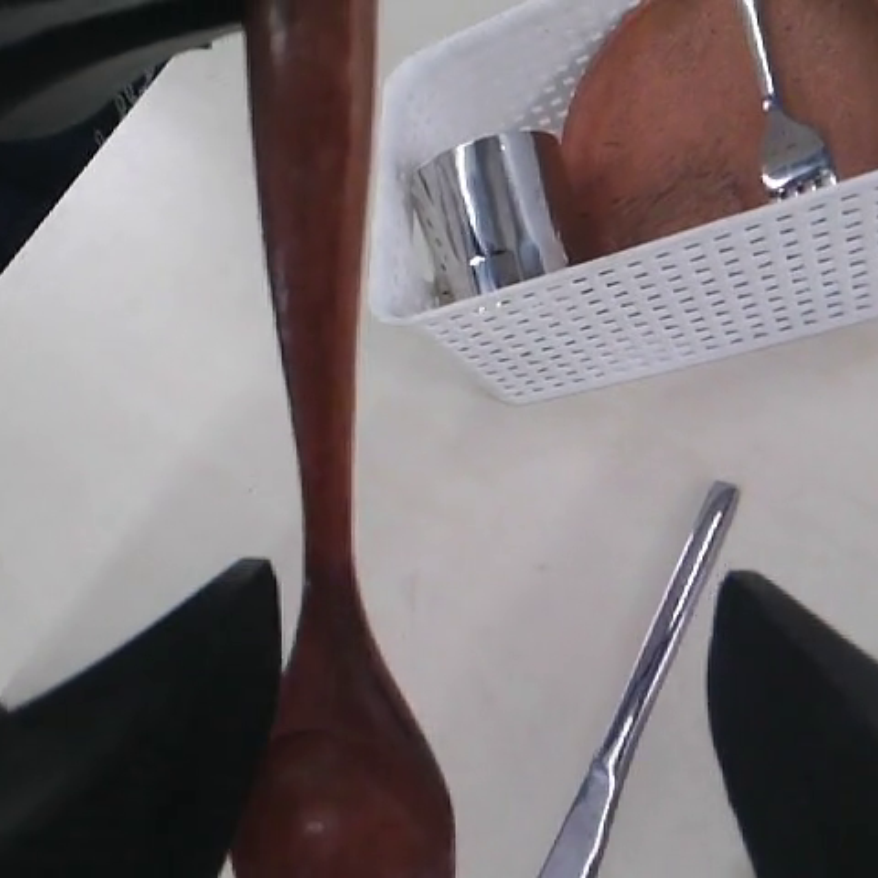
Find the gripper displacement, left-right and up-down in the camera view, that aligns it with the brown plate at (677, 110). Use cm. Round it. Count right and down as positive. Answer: [+9, -6]
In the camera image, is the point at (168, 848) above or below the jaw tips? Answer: below
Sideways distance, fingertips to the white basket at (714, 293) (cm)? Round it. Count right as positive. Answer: +9
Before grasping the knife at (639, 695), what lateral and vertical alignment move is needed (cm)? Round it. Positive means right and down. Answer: [+6, +14]
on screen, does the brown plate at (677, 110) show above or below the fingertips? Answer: above
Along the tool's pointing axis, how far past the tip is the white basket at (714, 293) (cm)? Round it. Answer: 22
